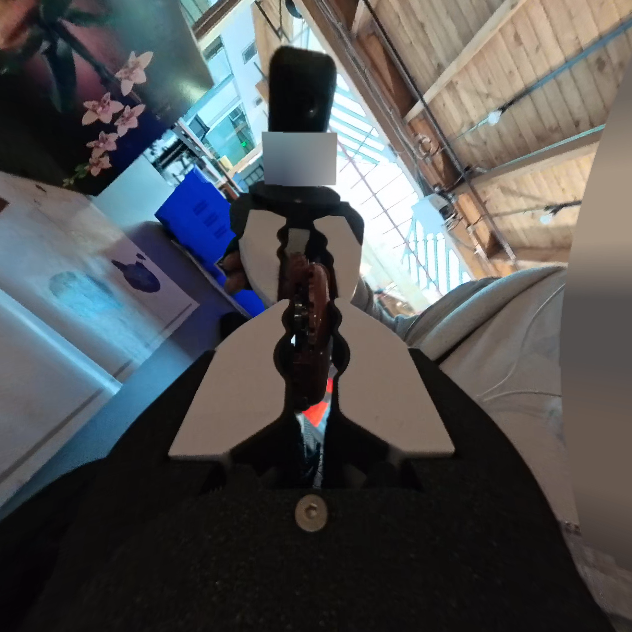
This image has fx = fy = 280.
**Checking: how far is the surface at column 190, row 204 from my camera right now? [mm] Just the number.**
431

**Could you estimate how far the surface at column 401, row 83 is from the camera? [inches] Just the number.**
145.2

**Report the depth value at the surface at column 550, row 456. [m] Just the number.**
0.190

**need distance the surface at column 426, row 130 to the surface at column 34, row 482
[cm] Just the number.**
483.1

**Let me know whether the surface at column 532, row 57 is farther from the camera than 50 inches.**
Yes.

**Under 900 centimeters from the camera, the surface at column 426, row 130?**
Yes.

